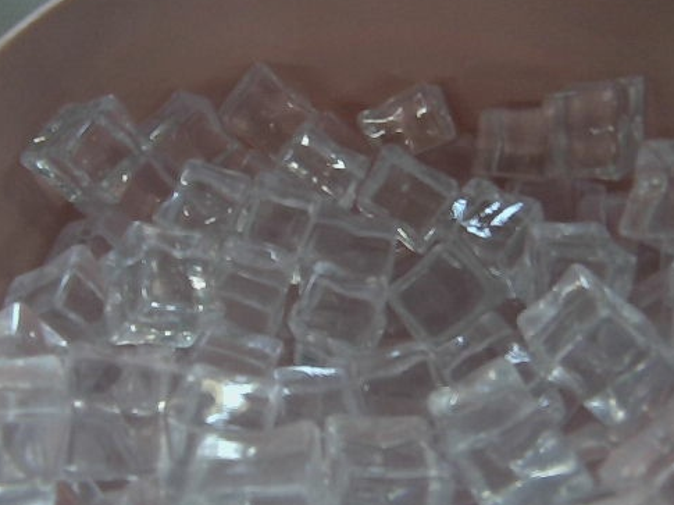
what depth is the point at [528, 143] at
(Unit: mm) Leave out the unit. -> 204
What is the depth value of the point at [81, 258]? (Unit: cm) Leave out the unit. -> 17.1
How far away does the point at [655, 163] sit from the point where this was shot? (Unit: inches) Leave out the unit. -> 7.2
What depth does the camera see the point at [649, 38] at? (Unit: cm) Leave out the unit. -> 18.2
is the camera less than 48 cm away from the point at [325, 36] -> yep
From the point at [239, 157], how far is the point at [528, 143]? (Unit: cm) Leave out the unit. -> 9.1
